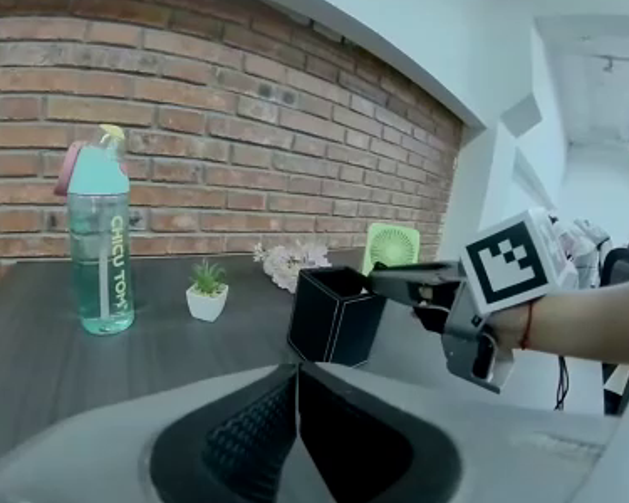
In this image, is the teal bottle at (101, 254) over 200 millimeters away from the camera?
yes
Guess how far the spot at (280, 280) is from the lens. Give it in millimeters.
529 millimeters
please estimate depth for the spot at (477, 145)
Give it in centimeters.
114.5 centimeters
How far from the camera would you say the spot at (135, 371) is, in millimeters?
246 millimeters
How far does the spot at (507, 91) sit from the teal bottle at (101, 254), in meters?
1.610 meters
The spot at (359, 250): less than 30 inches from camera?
no
